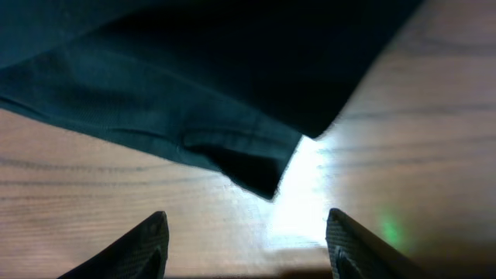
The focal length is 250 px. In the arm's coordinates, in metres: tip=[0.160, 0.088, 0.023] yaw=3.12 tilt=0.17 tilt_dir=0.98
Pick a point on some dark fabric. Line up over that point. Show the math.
Dark fabric: pixel (198, 80)
Spot straight below the gripper: (253, 163)
Offset right in the image ≈ -0.024 m
Offset up in the image ≈ 0.043 m
Image right, in the arm's axes = (cos(yaw), sin(yaw)) = (cos(3.12), sin(3.12)) = (-1.000, 0.022)
Image up, in the arm's axes = (-sin(yaw), cos(yaw)) = (-0.022, -1.000)
Move = offset right × image right + offset up × image up = -0.024 × (-1.000, 0.022) + 0.043 × (-0.022, -1.000) = (0.023, -0.044) m
Target = tip + move = (0.160, 0.088) + (0.023, -0.044) = (0.183, 0.044) m
Length of the move = √(0.023² + (-0.044)²) = 0.050 m
Lined up to begin with (within 0.02 m)? 0.050 ≥ 0.02, so no
